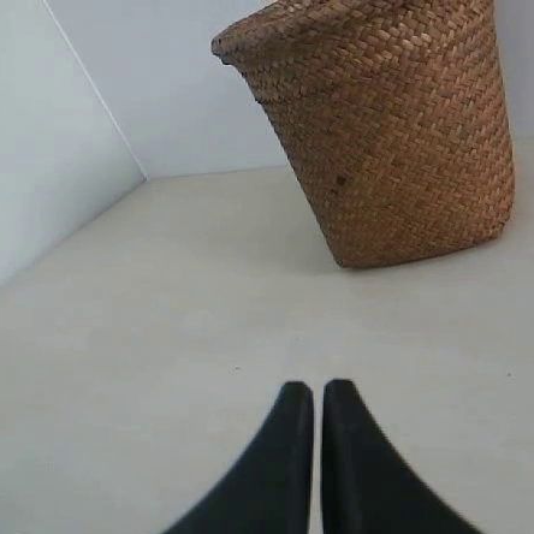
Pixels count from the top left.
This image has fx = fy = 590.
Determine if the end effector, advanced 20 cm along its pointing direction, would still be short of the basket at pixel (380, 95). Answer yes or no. yes
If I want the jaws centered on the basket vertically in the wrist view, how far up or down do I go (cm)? Target offset 3.5 cm up.
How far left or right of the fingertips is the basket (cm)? Roughly 5.0 cm right.
